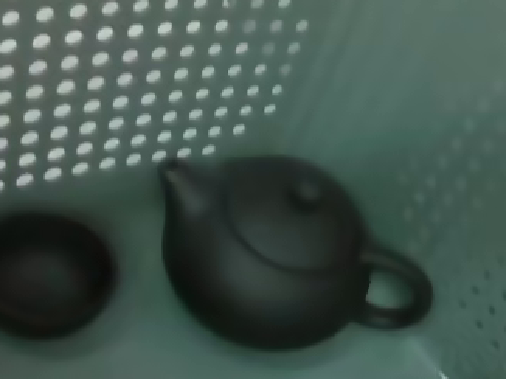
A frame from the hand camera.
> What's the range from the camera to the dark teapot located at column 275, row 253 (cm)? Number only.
32.8
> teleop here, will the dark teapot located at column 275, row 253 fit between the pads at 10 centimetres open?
yes
